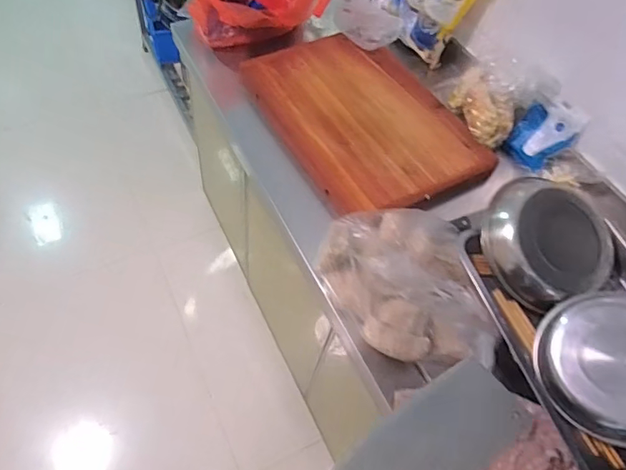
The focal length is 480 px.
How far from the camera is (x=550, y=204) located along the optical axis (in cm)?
78.2

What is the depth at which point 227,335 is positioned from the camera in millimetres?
1544

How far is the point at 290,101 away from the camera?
1003mm

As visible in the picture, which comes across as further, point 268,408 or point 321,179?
point 268,408

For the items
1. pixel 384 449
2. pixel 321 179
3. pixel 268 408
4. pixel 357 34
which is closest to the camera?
pixel 384 449

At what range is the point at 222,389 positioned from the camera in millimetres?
1490

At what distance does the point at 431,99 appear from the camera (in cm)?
104.4

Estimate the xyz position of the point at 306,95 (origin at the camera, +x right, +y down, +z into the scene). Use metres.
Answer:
(-0.015, -0.298, 1.010)

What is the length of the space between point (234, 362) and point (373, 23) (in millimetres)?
1056

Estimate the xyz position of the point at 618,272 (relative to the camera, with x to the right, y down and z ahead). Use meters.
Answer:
(0.488, 0.058, 0.817)

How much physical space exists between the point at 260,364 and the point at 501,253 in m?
0.92

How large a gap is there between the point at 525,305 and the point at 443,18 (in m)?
0.67

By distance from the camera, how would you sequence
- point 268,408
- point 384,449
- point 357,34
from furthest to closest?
point 268,408 → point 357,34 → point 384,449

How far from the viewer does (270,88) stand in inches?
40.09

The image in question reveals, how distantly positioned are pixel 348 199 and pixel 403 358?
299mm

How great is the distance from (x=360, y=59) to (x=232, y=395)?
40.78 inches

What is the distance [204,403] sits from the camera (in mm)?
1493

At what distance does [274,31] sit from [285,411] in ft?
3.38

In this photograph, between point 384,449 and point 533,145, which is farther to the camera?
point 533,145

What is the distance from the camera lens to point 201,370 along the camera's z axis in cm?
153.3

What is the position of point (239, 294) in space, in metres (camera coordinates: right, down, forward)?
(-0.246, 0.196, 1.580)

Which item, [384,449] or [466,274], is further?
[466,274]

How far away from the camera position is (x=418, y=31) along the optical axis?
110.8 cm
